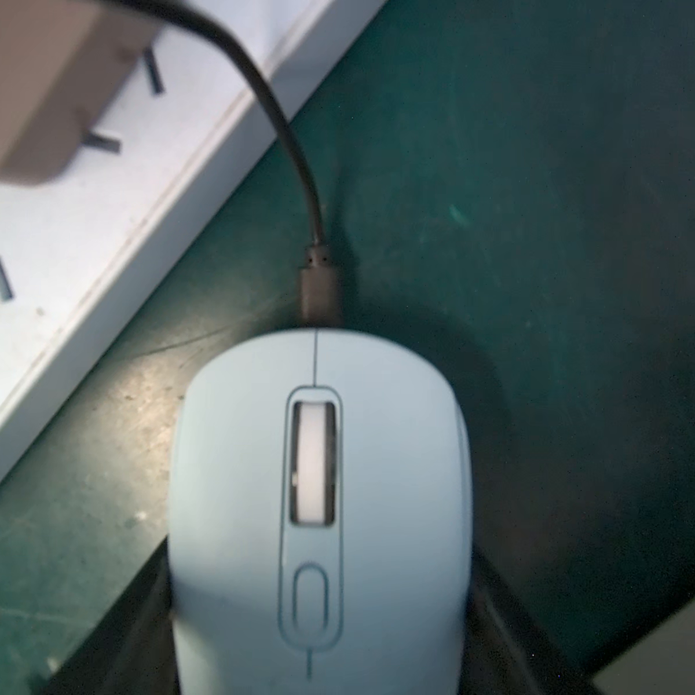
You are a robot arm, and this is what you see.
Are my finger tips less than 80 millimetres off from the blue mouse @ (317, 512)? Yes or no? Yes
